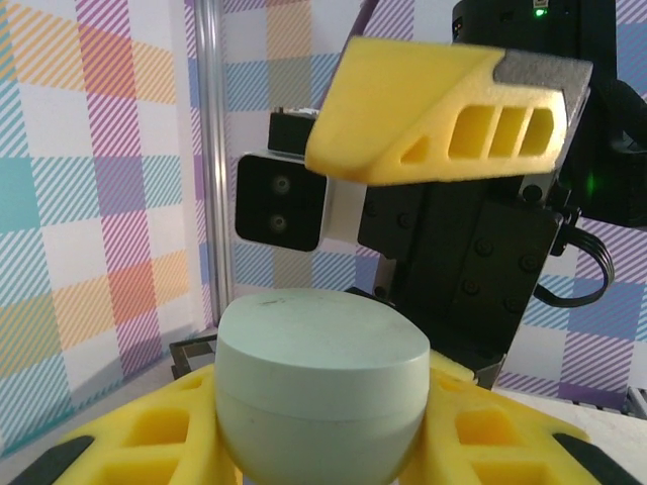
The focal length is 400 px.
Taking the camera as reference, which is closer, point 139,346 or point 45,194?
point 45,194

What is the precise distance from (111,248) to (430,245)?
0.586 m

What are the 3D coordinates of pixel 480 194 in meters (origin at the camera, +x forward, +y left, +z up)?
(0.137, -0.056, 0.017)

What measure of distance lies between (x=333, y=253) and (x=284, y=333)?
0.690m

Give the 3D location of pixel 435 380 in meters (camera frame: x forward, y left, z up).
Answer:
(0.077, -0.023, -0.027)

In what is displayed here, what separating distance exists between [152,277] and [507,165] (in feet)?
2.292

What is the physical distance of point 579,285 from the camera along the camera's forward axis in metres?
0.601

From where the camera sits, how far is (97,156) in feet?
1.894

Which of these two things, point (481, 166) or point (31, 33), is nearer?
point (481, 166)

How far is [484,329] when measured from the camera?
144 mm

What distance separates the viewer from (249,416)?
60 millimetres

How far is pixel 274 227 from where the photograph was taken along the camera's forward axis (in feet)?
0.572

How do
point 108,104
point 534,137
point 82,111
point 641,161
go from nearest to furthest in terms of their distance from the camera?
point 534,137, point 641,161, point 82,111, point 108,104

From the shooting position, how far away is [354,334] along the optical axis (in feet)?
0.226

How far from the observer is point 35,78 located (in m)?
0.490

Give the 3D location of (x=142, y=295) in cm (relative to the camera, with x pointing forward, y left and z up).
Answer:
(67.6, 30.1, -8.9)

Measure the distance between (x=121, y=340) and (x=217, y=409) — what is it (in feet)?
2.172

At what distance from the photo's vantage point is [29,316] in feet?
1.656

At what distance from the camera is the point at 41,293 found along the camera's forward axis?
20.37 inches

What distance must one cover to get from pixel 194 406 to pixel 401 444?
35 mm

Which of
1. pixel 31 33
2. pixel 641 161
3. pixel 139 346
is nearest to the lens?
pixel 641 161

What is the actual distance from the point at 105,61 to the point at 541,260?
2.121 ft
